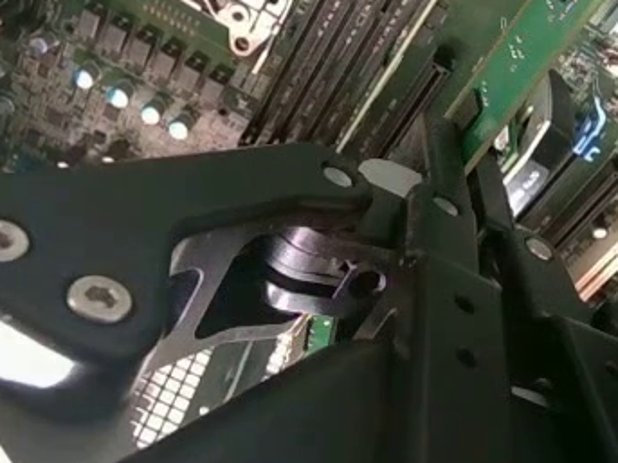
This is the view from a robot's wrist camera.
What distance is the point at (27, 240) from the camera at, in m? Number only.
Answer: 0.082
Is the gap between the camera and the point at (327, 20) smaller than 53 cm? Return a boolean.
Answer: true
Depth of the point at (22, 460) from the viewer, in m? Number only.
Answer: 0.073
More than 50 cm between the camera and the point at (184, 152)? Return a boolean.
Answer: false
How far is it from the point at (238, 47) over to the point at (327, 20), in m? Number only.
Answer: 0.037
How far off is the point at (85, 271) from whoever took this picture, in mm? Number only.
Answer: 81
